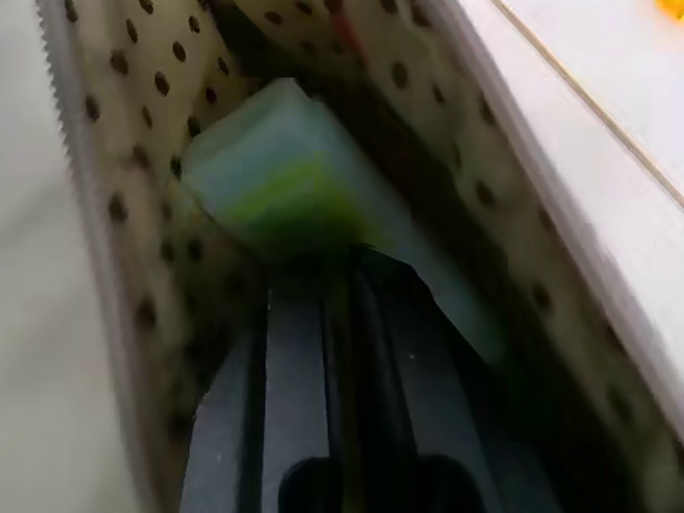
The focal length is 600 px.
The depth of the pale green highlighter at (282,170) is 9 cm.
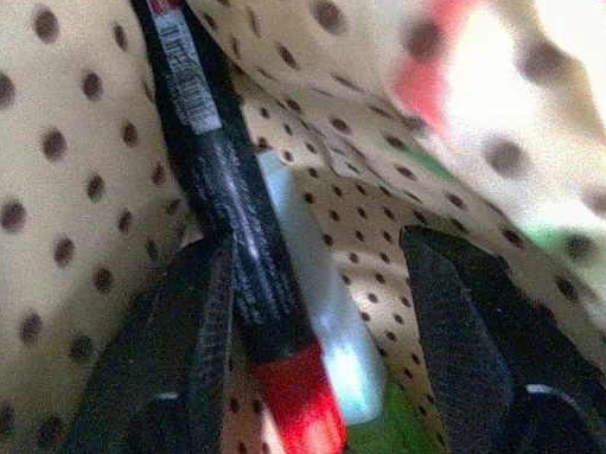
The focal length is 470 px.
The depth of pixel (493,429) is 7 cm.
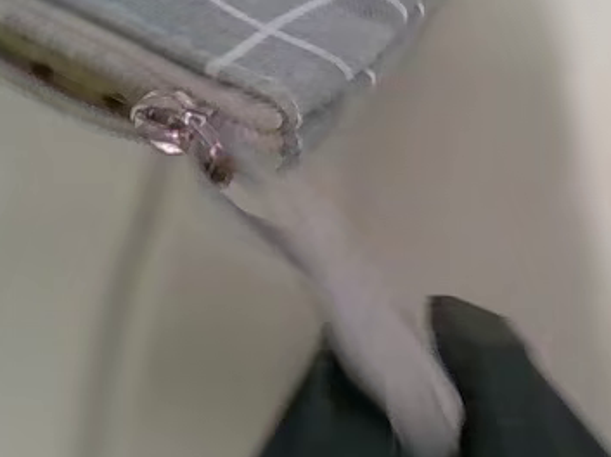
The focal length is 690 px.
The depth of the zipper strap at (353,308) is 7 cm.
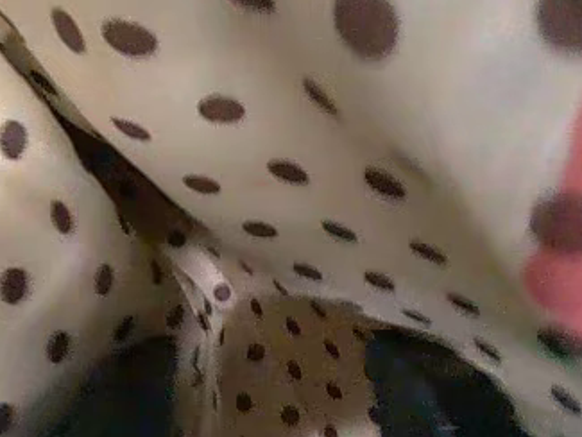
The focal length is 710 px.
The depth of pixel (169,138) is 8 cm.
